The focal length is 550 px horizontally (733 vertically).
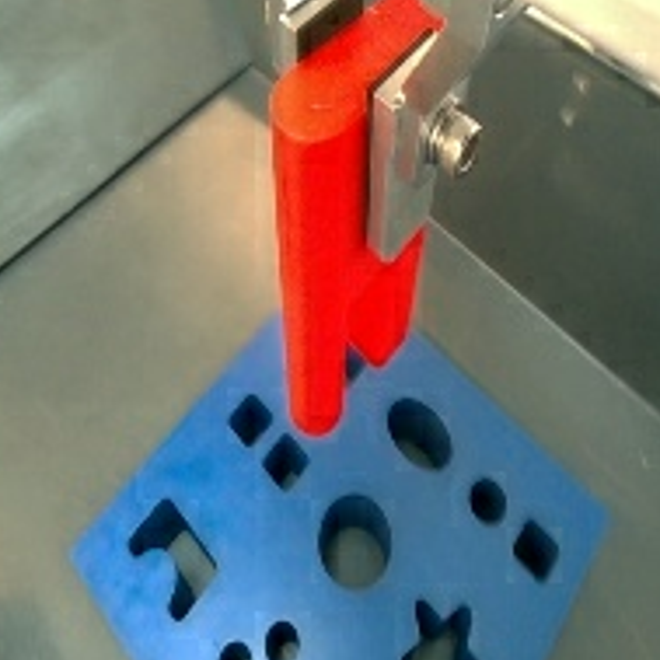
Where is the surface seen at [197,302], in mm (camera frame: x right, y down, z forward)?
(-111, -18, 456)

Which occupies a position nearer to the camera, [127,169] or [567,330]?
[567,330]

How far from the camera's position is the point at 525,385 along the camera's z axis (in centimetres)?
41.9

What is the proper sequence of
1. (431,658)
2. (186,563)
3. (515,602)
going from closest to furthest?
(515,602)
(431,658)
(186,563)

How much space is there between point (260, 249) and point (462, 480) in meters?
0.23

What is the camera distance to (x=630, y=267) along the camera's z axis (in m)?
0.39

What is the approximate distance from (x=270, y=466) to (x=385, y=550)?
84 mm

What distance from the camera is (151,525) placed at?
1.112ft

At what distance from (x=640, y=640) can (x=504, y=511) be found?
0.365ft

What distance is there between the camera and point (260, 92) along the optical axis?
0.56m

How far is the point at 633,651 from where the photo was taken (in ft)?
1.13

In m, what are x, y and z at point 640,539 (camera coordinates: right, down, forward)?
(0.211, 0.107, 0.371)

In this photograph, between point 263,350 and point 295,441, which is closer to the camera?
point 295,441

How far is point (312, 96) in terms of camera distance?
0.12 meters

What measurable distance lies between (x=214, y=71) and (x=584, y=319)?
1.313ft

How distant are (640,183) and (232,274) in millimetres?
313

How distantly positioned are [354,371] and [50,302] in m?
0.27

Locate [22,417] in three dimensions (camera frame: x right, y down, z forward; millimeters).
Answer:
(-234, 50, 414)

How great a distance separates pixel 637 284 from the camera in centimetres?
38.5

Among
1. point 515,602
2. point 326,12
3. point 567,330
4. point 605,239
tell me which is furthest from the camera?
point 567,330

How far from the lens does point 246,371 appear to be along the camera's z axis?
371 mm

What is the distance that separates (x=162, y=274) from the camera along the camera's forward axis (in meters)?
0.47

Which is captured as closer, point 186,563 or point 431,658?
point 431,658
